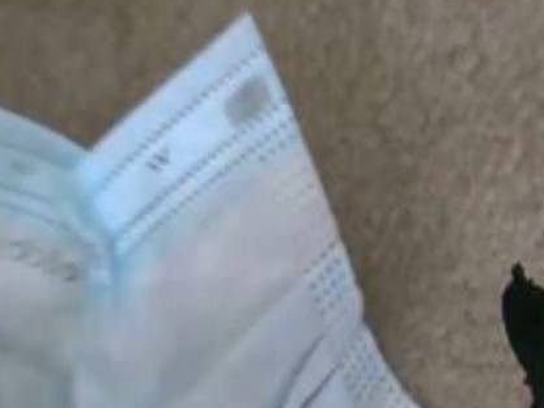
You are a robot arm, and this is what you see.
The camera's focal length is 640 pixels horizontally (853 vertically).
For the log: distance between the pale blue face mask seen at (158,400) and the spot at pixel (170,7)?
Options: 10 centimeters | 7 centimeters
7 centimeters
The spot at pixel (92,324) is how far from the camera?
Options: 7 centimeters | 14 centimeters
14 centimeters
How far into the scene is the pale blue face mask seen at (158,400), counting from the camera?
Options: 7 centimeters | 60 centimeters | 29 centimeters | 14 centimeters
14 centimeters
If I'm looking through this camera, how far away is the spot at pixel (5,105)?
Options: 4 centimeters | 8 centimeters | 14 centimeters
14 centimeters
Estimate depth: the spot at pixel (445,8).
Options: 10 centimeters | 15 centimeters | 22 centimeters
15 centimeters
